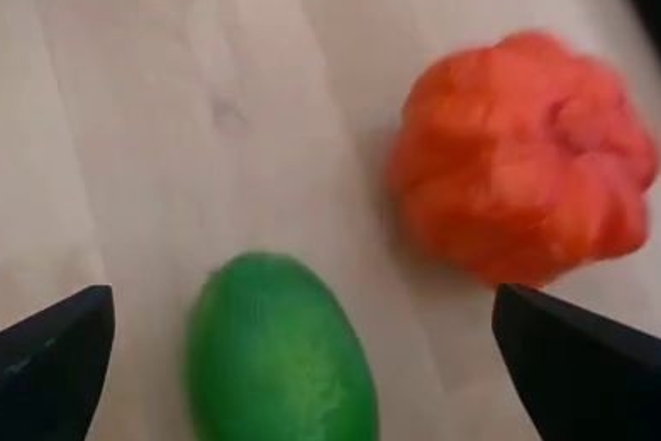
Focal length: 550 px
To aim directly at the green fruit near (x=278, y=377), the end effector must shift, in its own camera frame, down.
